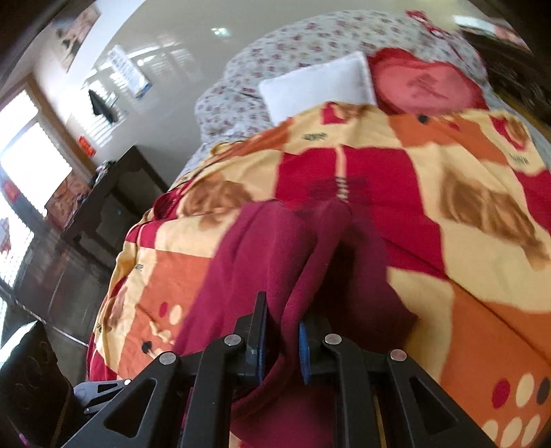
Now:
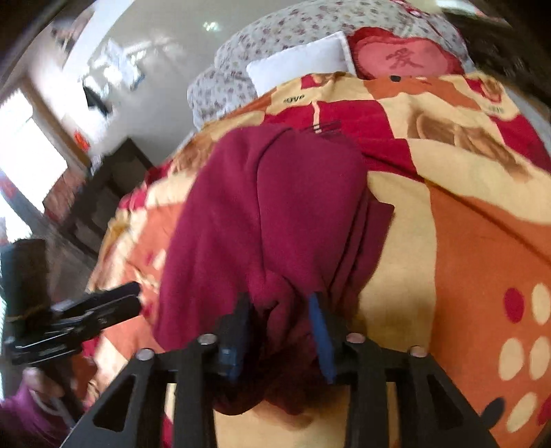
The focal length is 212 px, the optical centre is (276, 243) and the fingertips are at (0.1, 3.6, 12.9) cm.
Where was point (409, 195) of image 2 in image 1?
[434, 296]
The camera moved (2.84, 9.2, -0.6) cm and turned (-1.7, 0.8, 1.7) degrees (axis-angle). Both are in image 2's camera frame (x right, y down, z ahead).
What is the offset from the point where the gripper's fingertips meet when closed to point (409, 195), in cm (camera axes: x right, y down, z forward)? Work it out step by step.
Match in image 1: (434, 296)
Lens distortion: too large to triangulate
Depth by eye ≈ 17.1 cm
Right of the camera ≈ 12.7 cm
Down from the camera ≈ -4.6 cm
From the fingertips = (right, down, depth) - fingertips = (12.7, -4.6, 17.1) - (0.1, 3.6, 12.9) = (12.6, -8.2, 4.2) cm
Would closing now pinch that exact spot? no
